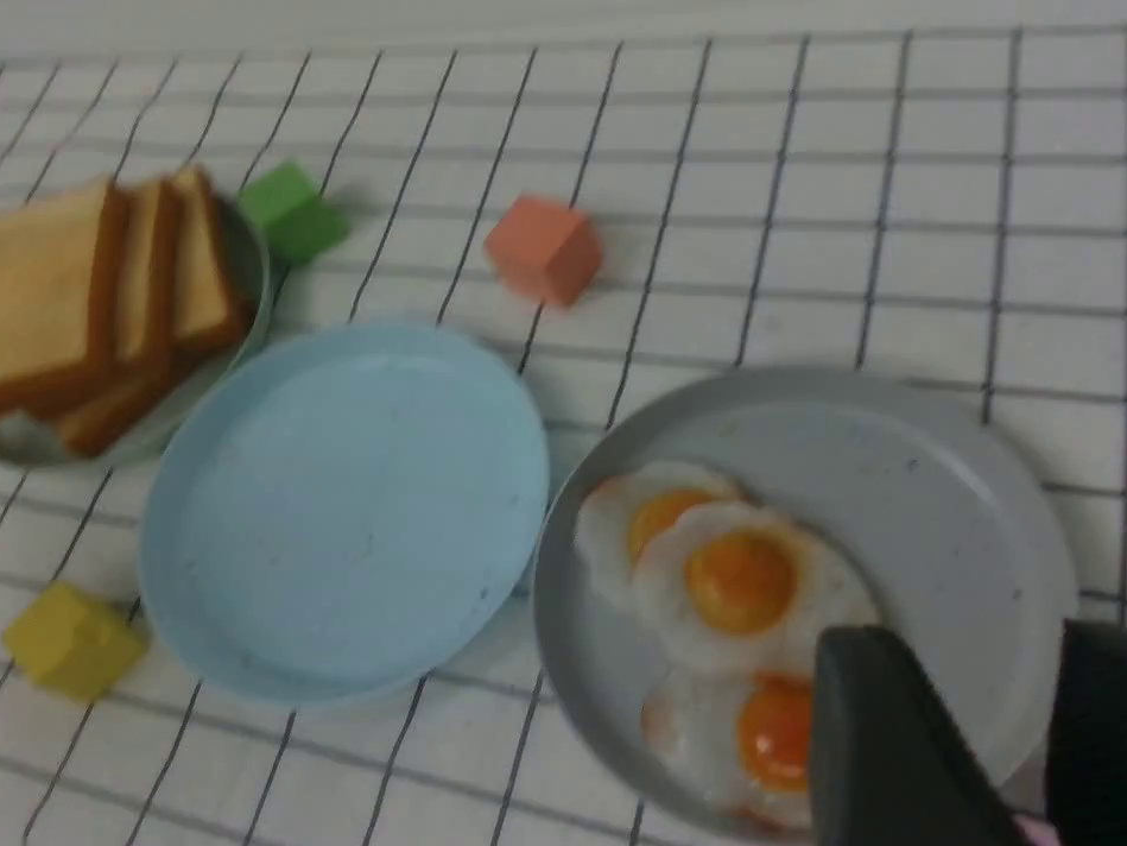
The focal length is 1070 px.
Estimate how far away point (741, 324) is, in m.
0.461
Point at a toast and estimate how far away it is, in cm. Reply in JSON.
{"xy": [6, 328], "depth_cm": 49.2}
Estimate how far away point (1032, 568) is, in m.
0.371
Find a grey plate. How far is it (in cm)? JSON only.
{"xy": [861, 453], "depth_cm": 41.4}
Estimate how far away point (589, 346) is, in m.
0.479
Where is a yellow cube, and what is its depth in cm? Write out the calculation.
Position in the image: (75, 645)
Edges: (32, 603), (112, 684)
Span in pixels = √((112 − 32)² + (684 − 603)²) = 114 px
Actual span ≈ 4.7 cm
Distance = focal length × actual span / span in pixels = 1070 × 4.7 / 114 = 44.1 cm
